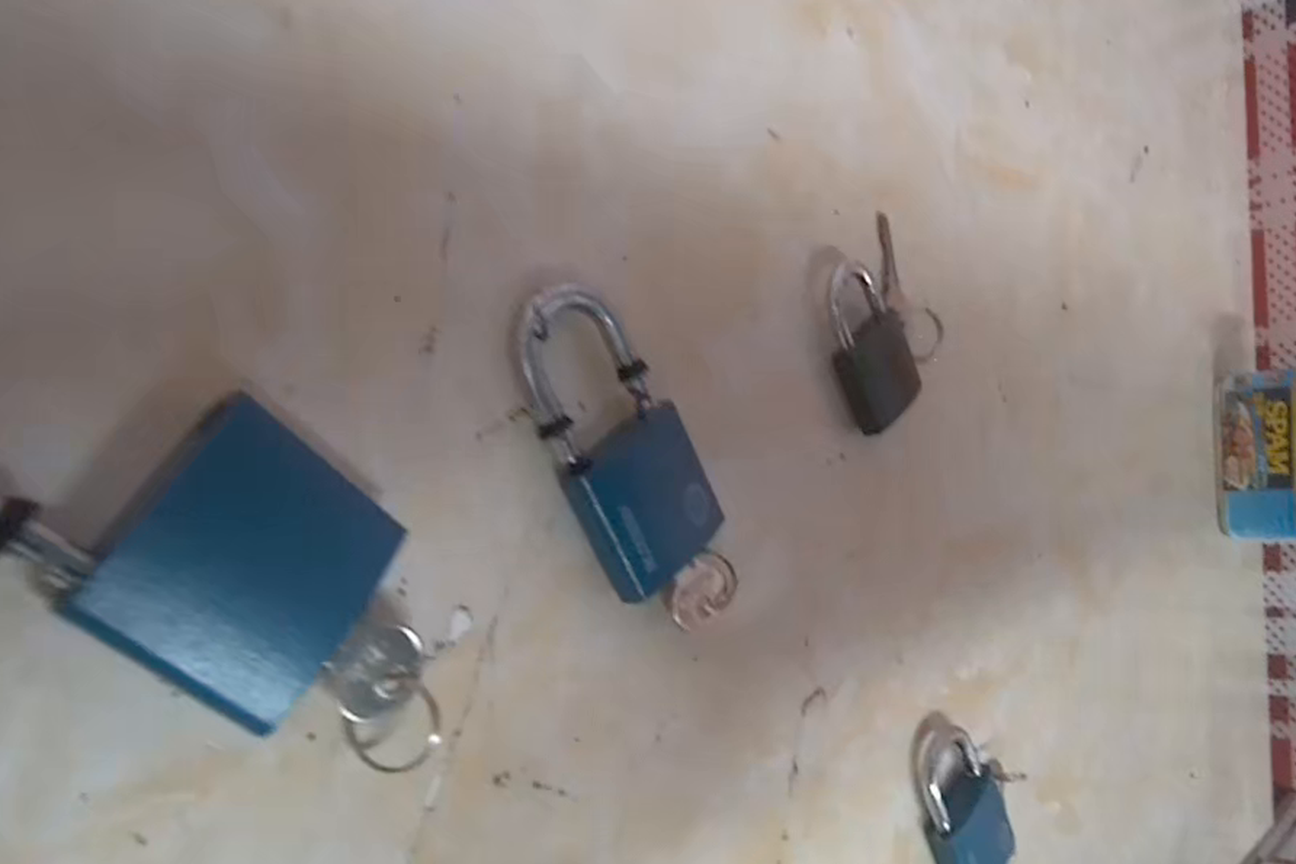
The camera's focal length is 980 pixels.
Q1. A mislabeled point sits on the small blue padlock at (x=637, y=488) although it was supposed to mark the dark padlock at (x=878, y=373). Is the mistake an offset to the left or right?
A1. Left

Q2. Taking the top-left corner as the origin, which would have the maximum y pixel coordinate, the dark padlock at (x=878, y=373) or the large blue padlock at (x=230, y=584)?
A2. The large blue padlock

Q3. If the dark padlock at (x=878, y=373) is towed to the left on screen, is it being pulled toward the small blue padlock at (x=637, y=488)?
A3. Yes

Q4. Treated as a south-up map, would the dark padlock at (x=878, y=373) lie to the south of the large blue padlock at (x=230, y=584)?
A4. Yes

